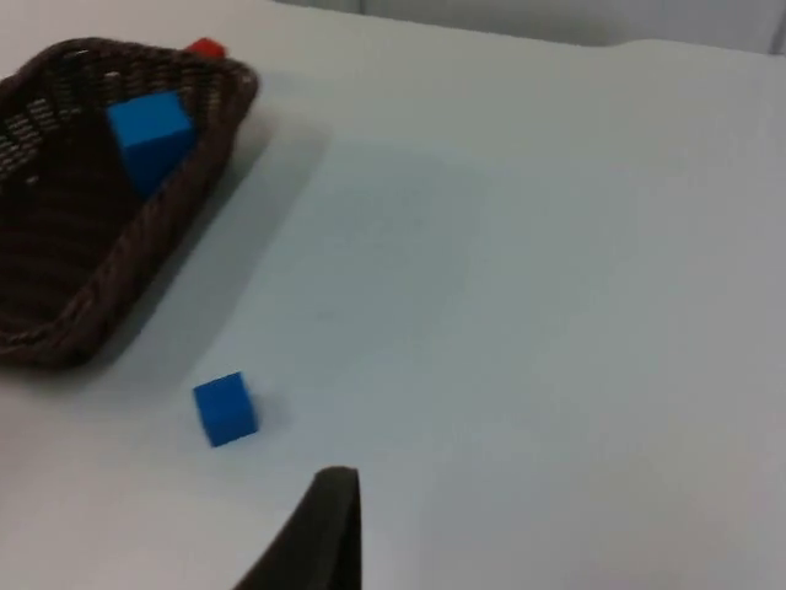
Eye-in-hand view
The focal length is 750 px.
**I'd like to know the width of the block @ (225, 406). A rough figure will do.**
Approximately 3 cm.

**Depth to the basket @ (86, 245), please. A rough figure will do.**
Approximately 55 cm.

**What's the distance between the block @ (225, 406) and the basket @ (86, 245)? A rough figure will do.**
Estimated: 21 cm.

